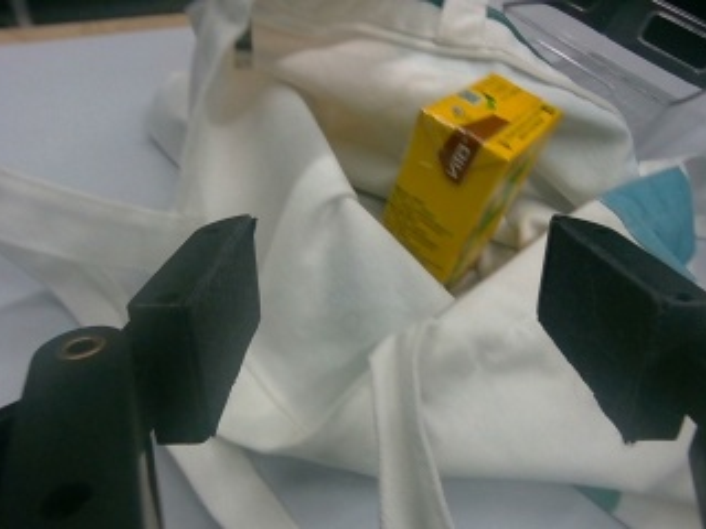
the cloth bag located at (345,287)/pixel (146,393) farther from lens: cloth bag located at (345,287)
true distance pixel (338,153) to the cloth bag located at (345,287) (cm): 8.8
farther of pixel (338,153) and pixel (376,320): pixel (338,153)
which nearer pixel (543,106) or pixel (497,362): pixel (497,362)
